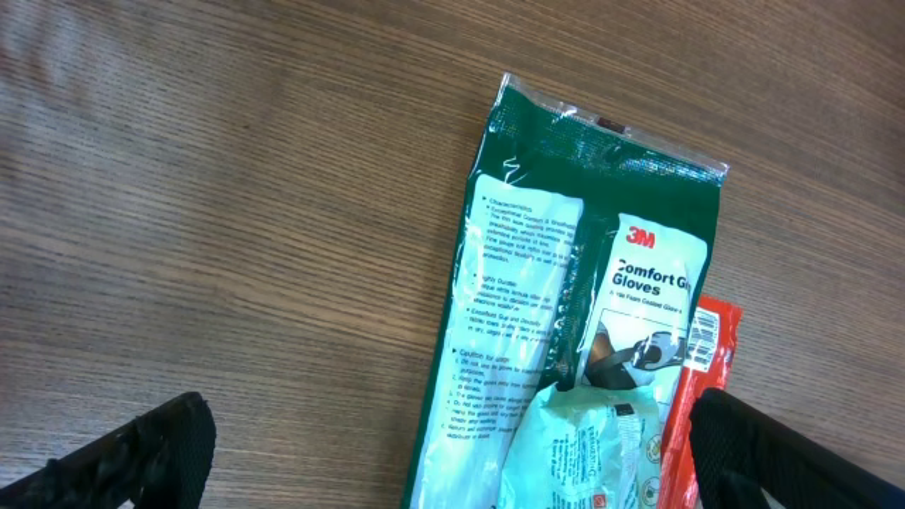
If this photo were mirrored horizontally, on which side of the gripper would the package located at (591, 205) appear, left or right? left
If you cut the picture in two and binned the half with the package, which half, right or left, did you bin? right
